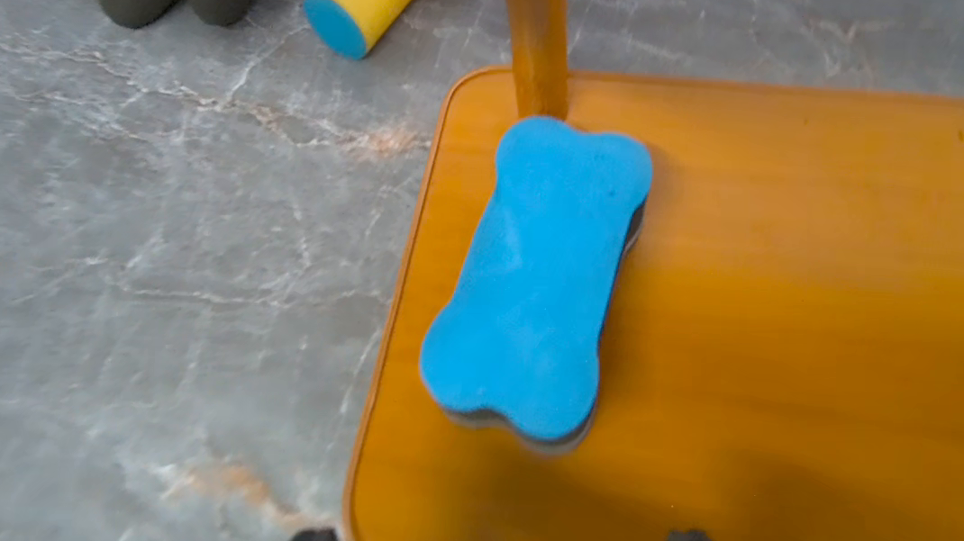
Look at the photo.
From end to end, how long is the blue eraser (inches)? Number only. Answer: 2.7
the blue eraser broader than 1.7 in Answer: No.
